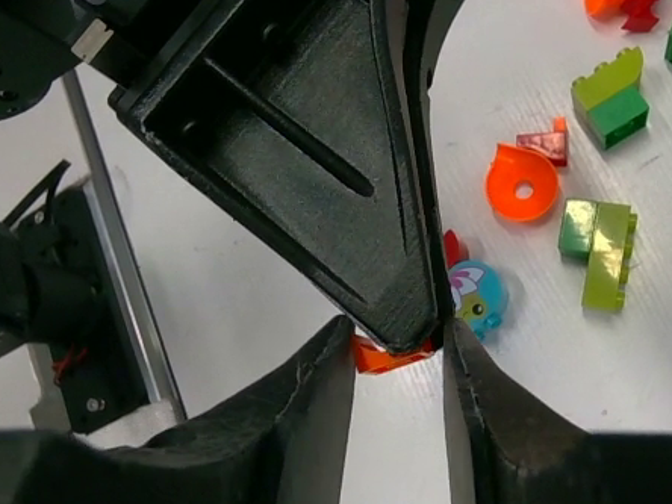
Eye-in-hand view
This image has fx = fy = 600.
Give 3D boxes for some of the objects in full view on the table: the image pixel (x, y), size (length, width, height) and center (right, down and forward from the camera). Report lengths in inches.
- green toy block: [615, 120]; [1.4, 1.0, 1.2]; [6.9, -3.2, 14.0] in

